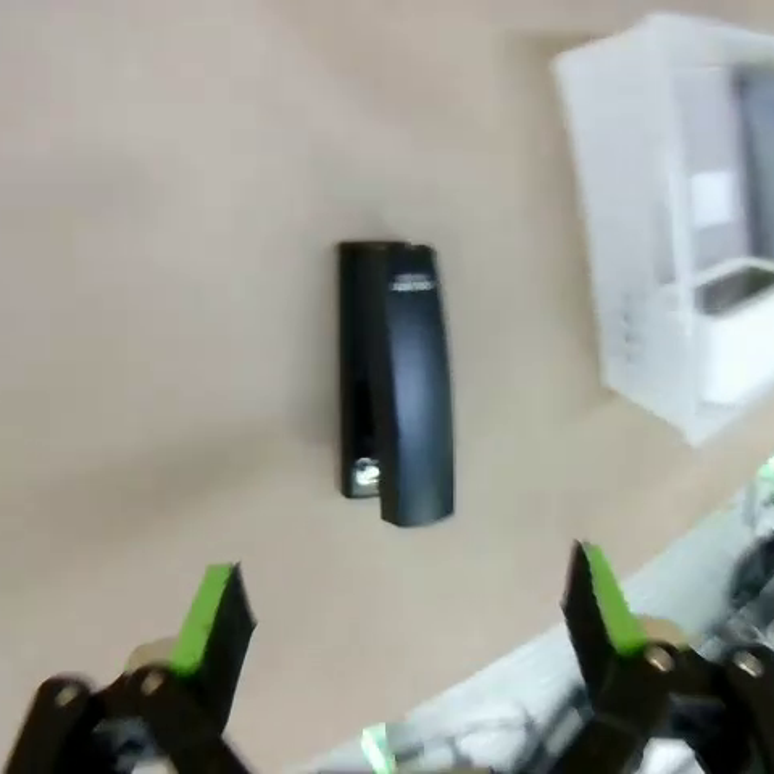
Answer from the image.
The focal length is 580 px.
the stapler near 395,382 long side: 11 cm
